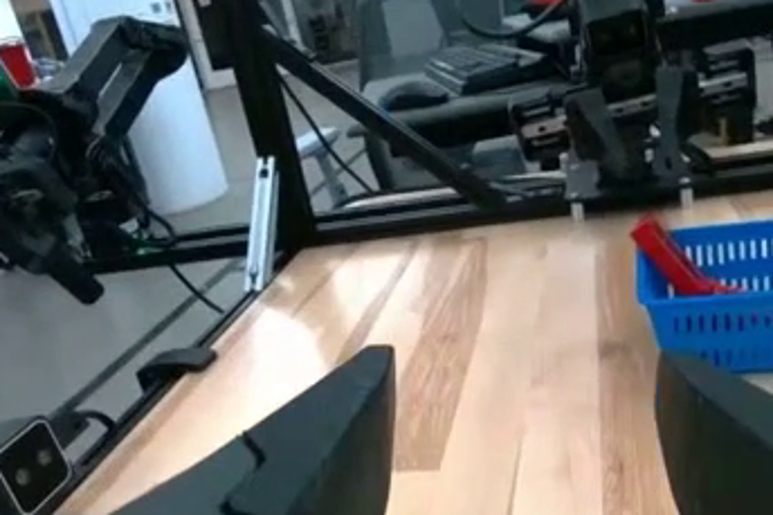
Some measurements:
### From the wrist camera, does the red plug block at x=655, y=241 show up left or right of the gripper?
right

### How far away does the red plug block at x=655, y=241 sit from the point where this was shot? Use mm. Just the number.
475

